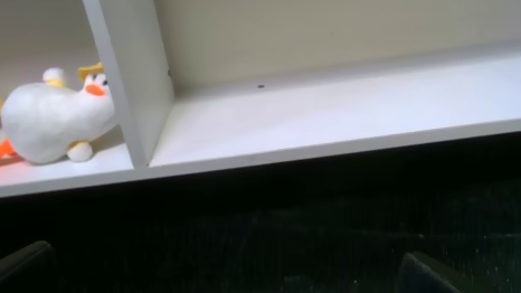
Suppose a robot must pull the white plush duck, not push it, so it lines up with the image centre. Which side of the white plush duck should the gripper hold, left or right?
Answer: right
If something struck the white plush duck on its right as seen in the photo, would the white plush duck move toward the middle or the edge of the frame?
Answer: the edge
